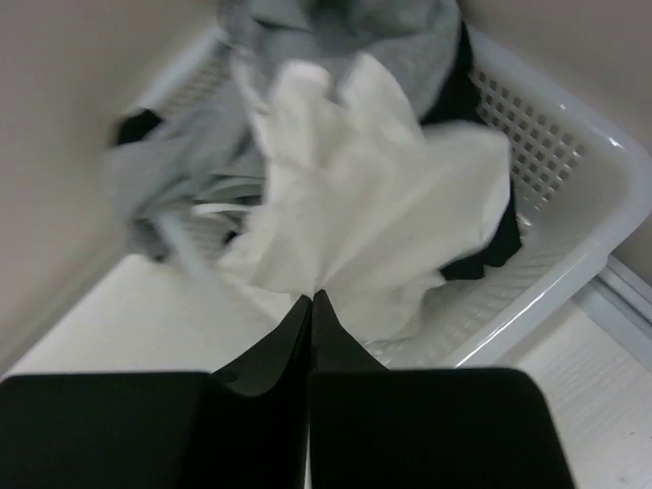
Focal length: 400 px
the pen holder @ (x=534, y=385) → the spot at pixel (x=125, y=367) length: no pen holder in view
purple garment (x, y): purple garment not found
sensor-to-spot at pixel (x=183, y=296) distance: 0.406 m
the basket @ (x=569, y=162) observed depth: 0.243 m
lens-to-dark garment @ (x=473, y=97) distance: 0.276 m
